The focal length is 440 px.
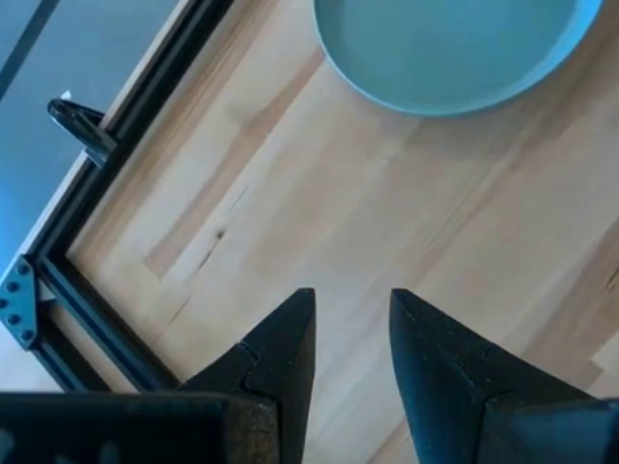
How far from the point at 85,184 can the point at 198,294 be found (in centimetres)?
14.0

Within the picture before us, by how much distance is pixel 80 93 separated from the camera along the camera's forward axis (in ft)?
5.007

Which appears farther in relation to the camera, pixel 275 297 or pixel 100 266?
pixel 100 266

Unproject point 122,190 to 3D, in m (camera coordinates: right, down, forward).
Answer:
(-0.164, -0.036, 0.385)

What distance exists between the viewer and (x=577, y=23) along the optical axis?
265 millimetres

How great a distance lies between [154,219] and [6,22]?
5.924 ft

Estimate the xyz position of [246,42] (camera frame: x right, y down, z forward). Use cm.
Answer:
(-5.1, -15.2, 35.1)

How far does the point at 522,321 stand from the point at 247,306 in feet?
0.650

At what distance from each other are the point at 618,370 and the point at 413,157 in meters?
0.186

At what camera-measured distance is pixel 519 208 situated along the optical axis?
283mm

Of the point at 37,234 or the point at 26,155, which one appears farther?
the point at 26,155

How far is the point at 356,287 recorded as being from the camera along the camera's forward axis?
317 mm

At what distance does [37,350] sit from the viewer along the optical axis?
1.267 ft

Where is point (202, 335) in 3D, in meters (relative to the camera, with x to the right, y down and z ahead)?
(-0.086, 0.084, 0.356)

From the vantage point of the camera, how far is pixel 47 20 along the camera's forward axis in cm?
158.3

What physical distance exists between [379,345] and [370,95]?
176 millimetres

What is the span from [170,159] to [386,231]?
7.54 inches

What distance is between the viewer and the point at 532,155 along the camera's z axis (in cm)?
28.2

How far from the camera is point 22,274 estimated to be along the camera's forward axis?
392 mm

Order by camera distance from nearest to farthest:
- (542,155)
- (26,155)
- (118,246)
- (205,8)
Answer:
(542,155)
(205,8)
(118,246)
(26,155)

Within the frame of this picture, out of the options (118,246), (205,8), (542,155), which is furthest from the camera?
(118,246)

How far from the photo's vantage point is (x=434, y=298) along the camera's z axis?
299 mm

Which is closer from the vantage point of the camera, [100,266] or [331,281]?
[331,281]
